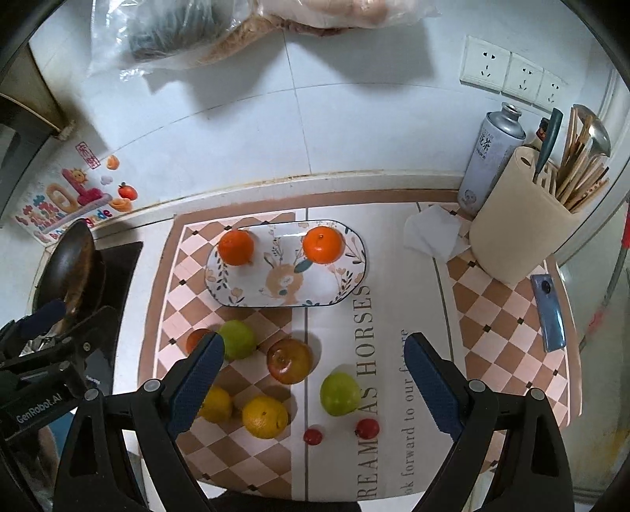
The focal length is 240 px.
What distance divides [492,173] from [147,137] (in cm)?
63.5

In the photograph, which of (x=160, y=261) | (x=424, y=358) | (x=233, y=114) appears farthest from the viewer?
(x=160, y=261)

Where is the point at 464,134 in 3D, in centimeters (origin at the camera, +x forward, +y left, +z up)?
(34.2, -28.4, 25.0)

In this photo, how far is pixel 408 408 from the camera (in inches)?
11.47

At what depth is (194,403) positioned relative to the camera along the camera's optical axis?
0.07 m

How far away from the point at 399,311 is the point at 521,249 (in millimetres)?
228

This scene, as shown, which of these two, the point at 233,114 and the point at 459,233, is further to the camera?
the point at 459,233

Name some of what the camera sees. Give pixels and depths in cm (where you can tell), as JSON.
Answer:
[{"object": "spray can", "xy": [491, 157], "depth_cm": 29.8}, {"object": "oval patterned plate", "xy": [252, 294], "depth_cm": 39.9}, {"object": "blue phone", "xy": [549, 312]}, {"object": "red apple", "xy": [290, 360], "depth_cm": 29.8}, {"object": "crumpled tissue", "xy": [433, 232], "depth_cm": 40.2}, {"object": "cream utensil holder", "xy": [516, 232], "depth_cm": 26.8}]

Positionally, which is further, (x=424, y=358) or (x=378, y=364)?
(x=378, y=364)

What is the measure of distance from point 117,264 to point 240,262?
15.92 inches

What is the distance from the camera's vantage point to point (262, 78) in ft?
0.90

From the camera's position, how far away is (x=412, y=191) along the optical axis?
0.47 m

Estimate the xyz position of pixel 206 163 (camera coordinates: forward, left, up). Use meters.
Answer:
(0.419, 0.212, 0.205)

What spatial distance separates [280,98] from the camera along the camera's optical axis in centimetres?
31.1

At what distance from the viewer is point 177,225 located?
518 millimetres

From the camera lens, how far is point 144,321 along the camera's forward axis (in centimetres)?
41.1

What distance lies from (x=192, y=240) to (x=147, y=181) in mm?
184

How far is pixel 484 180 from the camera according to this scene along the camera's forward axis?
342 millimetres
